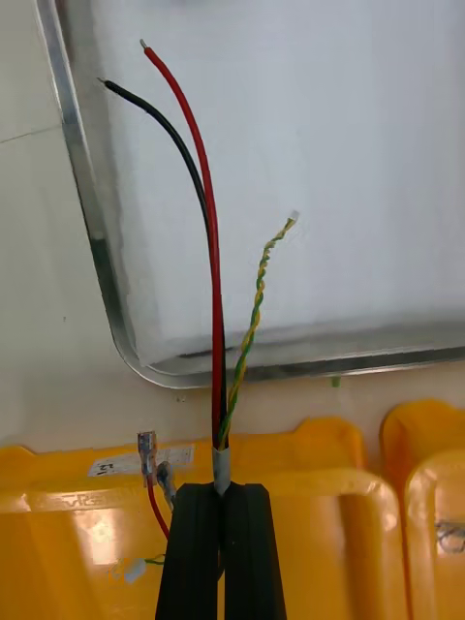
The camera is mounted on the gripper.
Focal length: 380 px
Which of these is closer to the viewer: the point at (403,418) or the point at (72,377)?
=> The point at (403,418)
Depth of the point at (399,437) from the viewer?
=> 243 millimetres
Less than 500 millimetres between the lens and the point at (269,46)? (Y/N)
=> Y
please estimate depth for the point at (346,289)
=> 233 millimetres
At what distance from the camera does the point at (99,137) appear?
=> 226 millimetres
